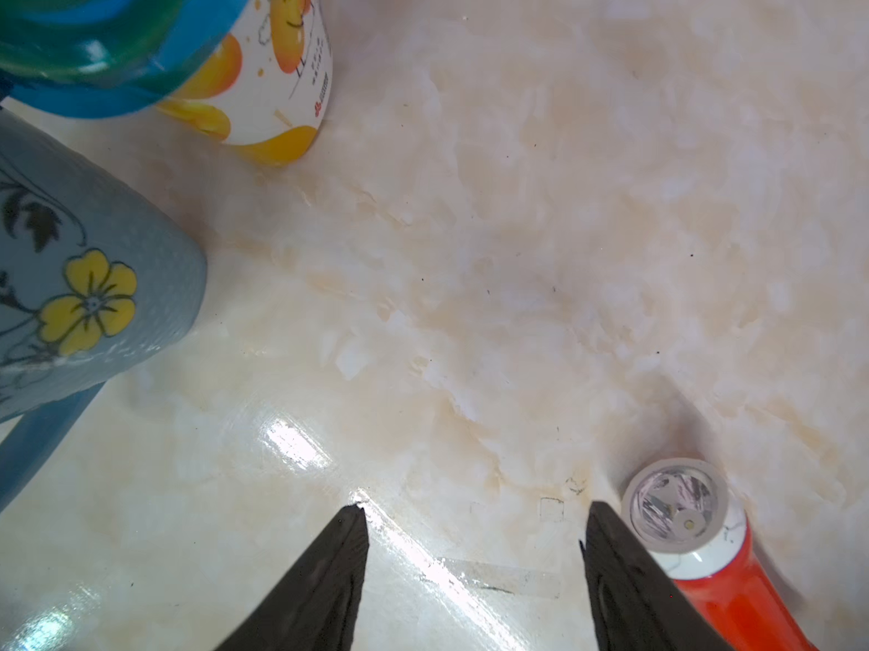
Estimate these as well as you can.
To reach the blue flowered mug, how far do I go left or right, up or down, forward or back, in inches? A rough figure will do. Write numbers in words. Left: four inches, then up: two inches, then forward: one inch
